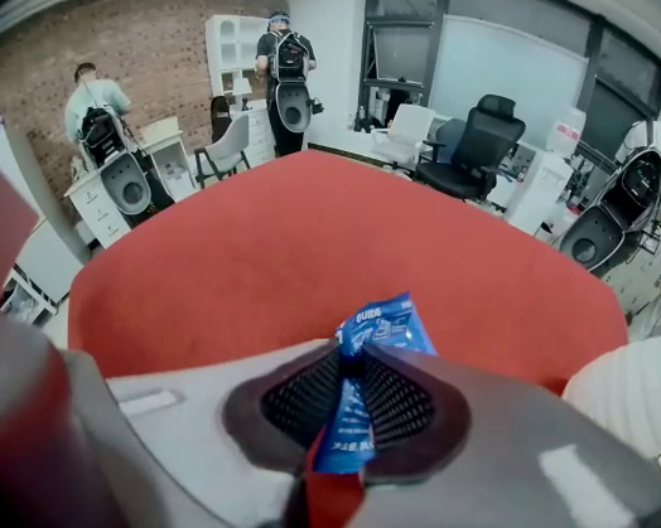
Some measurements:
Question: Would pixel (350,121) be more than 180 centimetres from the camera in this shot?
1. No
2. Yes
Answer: 2. Yes

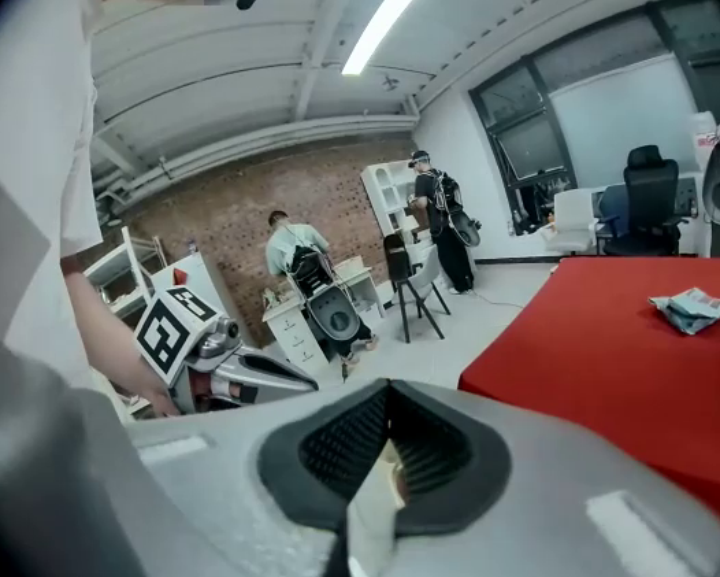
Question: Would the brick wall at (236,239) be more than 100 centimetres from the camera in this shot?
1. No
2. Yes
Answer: 2. Yes

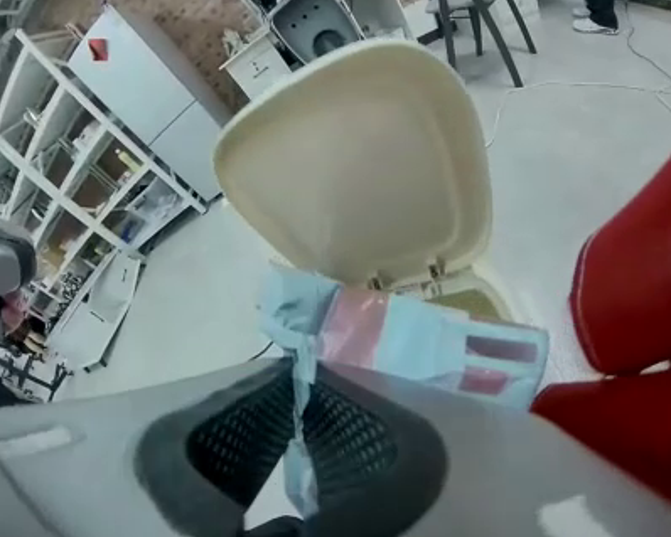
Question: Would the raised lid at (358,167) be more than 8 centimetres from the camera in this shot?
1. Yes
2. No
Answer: 1. Yes

